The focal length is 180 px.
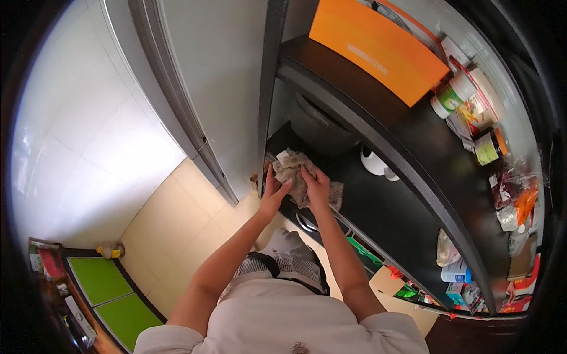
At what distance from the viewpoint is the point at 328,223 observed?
41.1 cm

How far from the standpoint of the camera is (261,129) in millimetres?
507

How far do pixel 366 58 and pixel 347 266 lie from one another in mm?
434

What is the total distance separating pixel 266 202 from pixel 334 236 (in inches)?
7.18

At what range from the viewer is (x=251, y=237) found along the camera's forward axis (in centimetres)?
39.6

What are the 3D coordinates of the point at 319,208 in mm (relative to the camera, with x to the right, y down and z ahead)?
(72, 77, 419)

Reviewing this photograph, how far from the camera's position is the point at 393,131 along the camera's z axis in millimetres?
303

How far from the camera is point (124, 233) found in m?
1.080

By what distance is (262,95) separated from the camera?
361 mm

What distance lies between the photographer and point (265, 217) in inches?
16.41

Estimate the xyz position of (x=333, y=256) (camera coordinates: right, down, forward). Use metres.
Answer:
(0.109, 0.196, 0.396)

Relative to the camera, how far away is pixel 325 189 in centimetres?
42.7

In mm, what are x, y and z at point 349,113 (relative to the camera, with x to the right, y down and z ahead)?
(98, -98, 268)

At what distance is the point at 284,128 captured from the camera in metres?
0.642
